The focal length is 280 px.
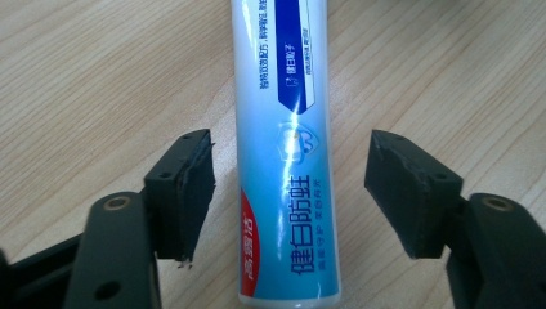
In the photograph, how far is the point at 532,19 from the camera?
0.497ft

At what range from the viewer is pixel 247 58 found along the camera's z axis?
0.117 m

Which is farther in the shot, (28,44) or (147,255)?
(28,44)

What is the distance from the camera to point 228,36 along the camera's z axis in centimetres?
14.8

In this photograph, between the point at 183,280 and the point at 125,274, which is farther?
the point at 183,280

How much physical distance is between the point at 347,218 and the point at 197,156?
0.078 meters

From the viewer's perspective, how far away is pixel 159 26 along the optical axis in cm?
14.9

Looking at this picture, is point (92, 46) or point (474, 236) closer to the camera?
point (474, 236)

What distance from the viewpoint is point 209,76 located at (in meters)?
0.144

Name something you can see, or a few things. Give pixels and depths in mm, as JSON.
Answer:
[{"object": "table", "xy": [97, 77], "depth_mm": 142}, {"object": "toothpaste tube", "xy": [283, 148], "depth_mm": 102}]

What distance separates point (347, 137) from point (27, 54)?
0.170 metres

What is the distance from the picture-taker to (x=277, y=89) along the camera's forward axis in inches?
4.32

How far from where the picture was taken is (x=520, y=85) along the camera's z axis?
14.4 centimetres

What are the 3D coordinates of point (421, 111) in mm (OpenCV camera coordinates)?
(75, -22, 141)

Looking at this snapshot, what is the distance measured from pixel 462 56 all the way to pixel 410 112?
4.5 cm

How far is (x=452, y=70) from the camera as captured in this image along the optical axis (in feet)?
0.477

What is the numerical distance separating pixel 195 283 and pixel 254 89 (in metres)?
0.089

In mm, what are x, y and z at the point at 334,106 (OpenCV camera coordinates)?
(31, -24, 141)
